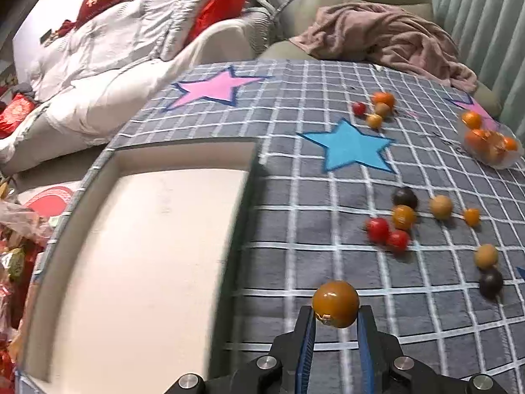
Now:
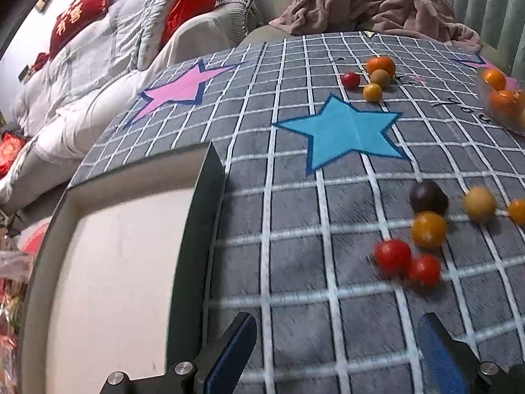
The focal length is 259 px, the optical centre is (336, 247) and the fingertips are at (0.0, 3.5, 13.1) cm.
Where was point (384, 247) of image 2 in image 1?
[372, 223]
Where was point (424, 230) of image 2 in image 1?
[400, 215]
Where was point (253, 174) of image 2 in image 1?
[284, 166]
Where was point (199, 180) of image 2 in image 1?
[249, 163]
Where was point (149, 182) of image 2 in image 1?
[198, 157]
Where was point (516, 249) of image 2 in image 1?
[467, 240]
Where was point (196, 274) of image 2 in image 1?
[239, 226]
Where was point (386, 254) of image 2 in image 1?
[373, 227]
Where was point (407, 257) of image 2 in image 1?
[387, 231]
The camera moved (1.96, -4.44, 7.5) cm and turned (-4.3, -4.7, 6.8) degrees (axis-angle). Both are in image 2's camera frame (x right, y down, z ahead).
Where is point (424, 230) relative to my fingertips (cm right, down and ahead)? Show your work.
Match in image 1: (400, 215)
Lens distortion: small
With the camera's turn undone = (400, 215) rotated by (4.3, 4.7, -6.8) degrees = (418, 185)
Parallax in y = 185 − 230 = -45 px
Pixels from centre = 185 − 247 = -62 px
Depth = (focal length × move down − pixels from centre × move ahead) ÷ parallax = (259 × (-4.44) − (-62) × 7.5) ÷ (-45) = (-1149.96 − (-465)) ÷ (-45) = -684.96 ÷ (-45) = 15.2 cm
Right of the camera ≈ 5.4 cm
Down from the camera ≈ -1.0 cm
From the fingertips = (right, down, depth) − fingertips = (5.4, -1.0, 15.2) − (0.0, 3.5, 13.1) = (5.4, -4.5, 2.1) cm
Between the fingers? no
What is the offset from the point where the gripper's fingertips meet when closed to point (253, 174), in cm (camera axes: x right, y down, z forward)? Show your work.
Match in image 1: (284, 166)
Lens distortion: small
With the camera's turn undone = (284, 166) rotated by (4.3, 4.7, -6.8) degrees = (294, 151)
Parallax in x = 294 − 253 = 41 px
Pixels from centre = 294 − 336 = -42 px
Depth = (focal length × move right − pixels from centre × move ahead) ÷ parallax = (259 × 1.96 − (-42) × 7.5) ÷ 41 = (507.64 − (-315)) ÷ 41 = 822.64 ÷ 41 = 20.1 cm
Right of the camera ≈ -6.9 cm
Down from the camera ≈ -6.1 cm
From the fingertips = (right, down, depth) − fingertips = (-6.9, -6.1, 20.1) − (0.0, 3.5, 13.1) = (-6.9, -9.6, 7.0) cm
Between the fingers? no
